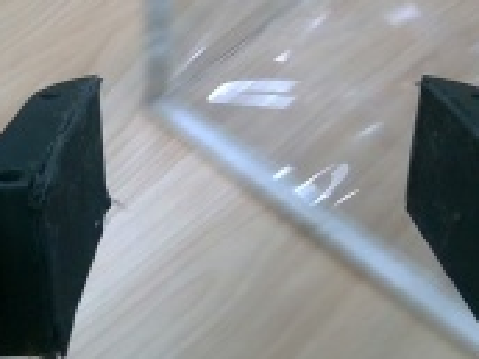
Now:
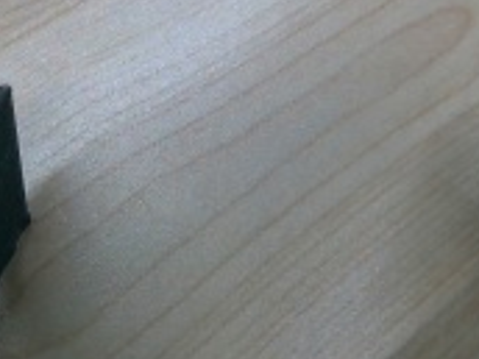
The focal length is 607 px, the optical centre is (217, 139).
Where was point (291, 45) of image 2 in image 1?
[108, 318]
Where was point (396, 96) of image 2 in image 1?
[159, 340]
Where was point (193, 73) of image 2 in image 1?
hidden
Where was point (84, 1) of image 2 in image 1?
hidden
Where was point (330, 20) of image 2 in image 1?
[128, 301]
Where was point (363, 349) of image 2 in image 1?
out of view
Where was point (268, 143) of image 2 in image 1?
out of view
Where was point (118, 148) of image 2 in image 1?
out of view
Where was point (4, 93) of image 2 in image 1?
on the gripper
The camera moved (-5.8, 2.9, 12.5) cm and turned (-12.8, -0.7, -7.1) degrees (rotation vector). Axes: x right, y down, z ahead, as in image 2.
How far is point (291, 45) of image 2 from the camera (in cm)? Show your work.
In image 1: (108, 318)
Lens distortion: small
With the camera's turn undone = (108, 318) rotated by (12.8, 0.7, 7.1) degrees = (107, 164)
Disparity in x = 107 - 291 = -184 px
Pixels from centre = 107 - 217 = -110 px
Depth = (focal length * move right - pixels from centre * move ahead) / disparity = (607 * (-5.8) - (-110) * 12.5) / (-184) = (-3520.6 - (-1375)) / (-184) = -2145.6 / (-184) = 11.7 cm
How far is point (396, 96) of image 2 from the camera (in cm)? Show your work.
In image 1: (159, 340)
Lens distortion: small
With the camera's turn undone = (159, 340) rotated by (12.8, 0.7, 7.1) degrees = (154, 190)
Disparity in x = 154 - 396 = -242 px
Pixels from centre = 154 - 217 = -63 px
Depth = (focal length * move right - pixels from centre * move ahead) / disparity = (607 * (-5.8) - (-63) * 12.5) / (-242) = (-3520.6 - (-787.5)) / (-242) = -2733.1 / (-242) = 11.3 cm
